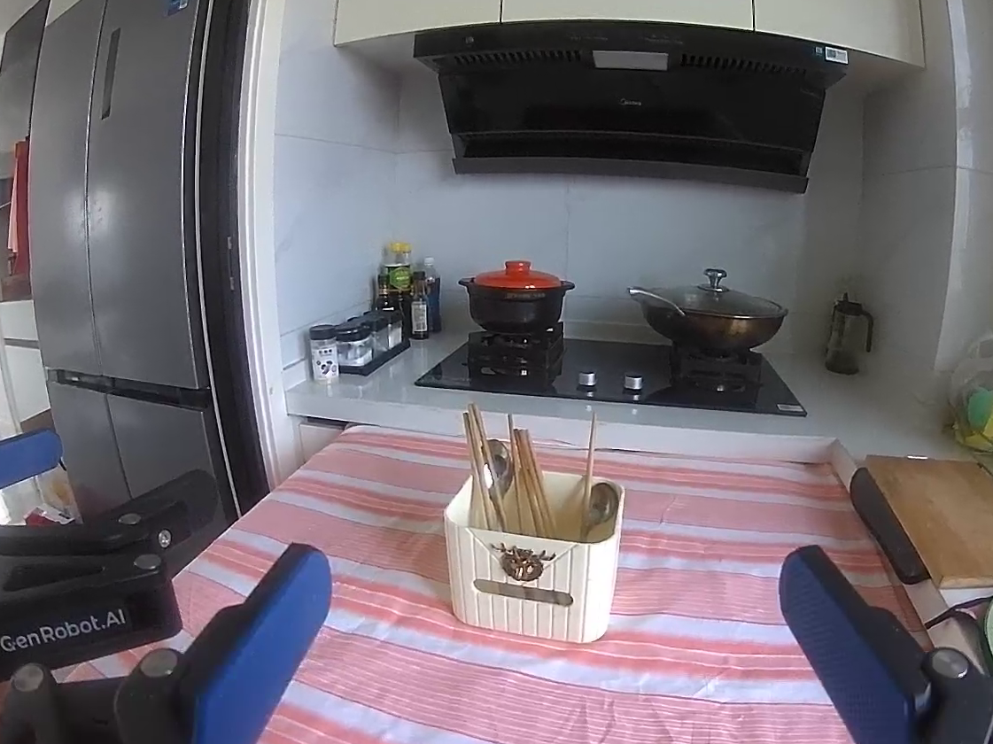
To centre the cutting board at pixel column 963, row 525 by extending the frame, which side should I extend, right or left? right
If a pan meant to centre the cutting board at pixel column 963, row 525 went the right way but far too far, which edge of the view would the cutting board at pixel column 963, row 525 drift toward, right or left? left
